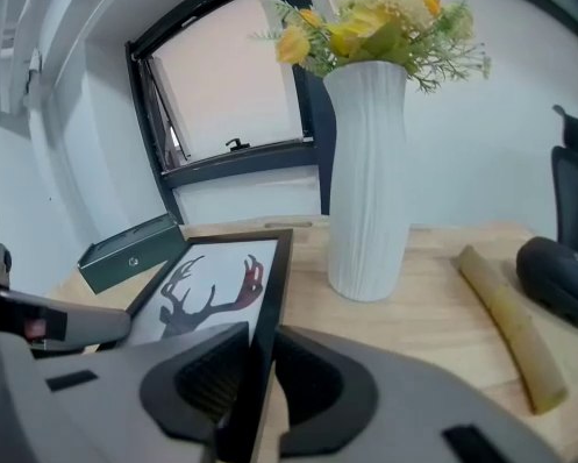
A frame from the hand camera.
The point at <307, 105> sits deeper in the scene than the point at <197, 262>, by 39.6 cm.
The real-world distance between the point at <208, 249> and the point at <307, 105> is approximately 62.6 cm.
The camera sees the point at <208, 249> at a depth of 18.3 cm.
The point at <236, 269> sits 15.0 cm from the camera.
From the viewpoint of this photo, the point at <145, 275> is 28.8 cm away.
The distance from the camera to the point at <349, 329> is 16.5 cm.
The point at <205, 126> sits 82.4 cm from the camera.
